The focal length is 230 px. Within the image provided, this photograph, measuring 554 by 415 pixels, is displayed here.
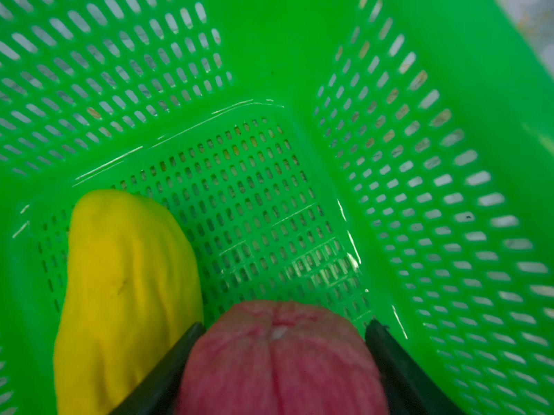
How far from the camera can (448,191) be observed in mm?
87

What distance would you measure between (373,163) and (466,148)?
44 millimetres

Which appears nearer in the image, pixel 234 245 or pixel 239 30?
pixel 239 30

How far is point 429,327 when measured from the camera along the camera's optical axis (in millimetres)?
126

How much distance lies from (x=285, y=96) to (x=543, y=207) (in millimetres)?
131

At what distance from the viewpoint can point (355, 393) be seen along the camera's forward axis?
62 millimetres

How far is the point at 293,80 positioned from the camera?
0.139 m

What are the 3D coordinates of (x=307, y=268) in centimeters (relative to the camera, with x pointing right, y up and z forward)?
(2.0, -3.5, 14.4)

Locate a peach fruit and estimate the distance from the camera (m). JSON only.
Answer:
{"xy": [278, 362], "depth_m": 0.065}

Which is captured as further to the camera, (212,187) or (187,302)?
(212,187)

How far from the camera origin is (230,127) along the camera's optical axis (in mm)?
156

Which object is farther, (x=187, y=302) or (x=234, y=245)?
(x=234, y=245)

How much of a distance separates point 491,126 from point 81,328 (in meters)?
0.152

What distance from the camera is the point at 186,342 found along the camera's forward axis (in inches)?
3.08

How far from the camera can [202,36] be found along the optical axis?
0.381 feet

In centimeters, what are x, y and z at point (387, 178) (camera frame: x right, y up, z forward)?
(5.5, 1.3, 11.3)

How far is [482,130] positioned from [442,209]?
1.31 inches

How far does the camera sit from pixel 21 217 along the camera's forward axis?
14.6 centimetres
